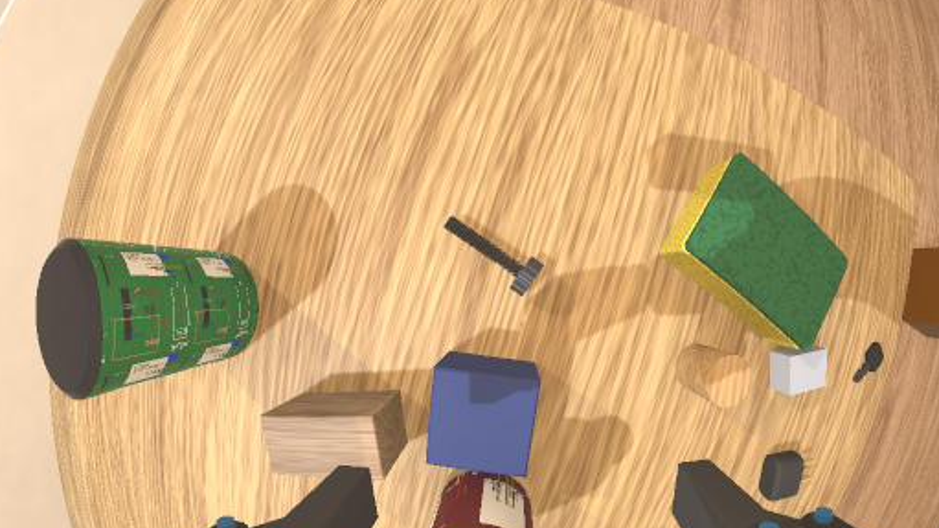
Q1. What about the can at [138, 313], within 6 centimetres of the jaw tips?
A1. no

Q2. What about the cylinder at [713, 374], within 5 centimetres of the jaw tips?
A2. no

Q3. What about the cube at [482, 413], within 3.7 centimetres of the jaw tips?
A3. no

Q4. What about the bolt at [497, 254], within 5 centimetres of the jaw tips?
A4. no

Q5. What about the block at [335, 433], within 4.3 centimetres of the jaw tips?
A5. no

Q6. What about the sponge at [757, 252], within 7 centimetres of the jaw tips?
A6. no

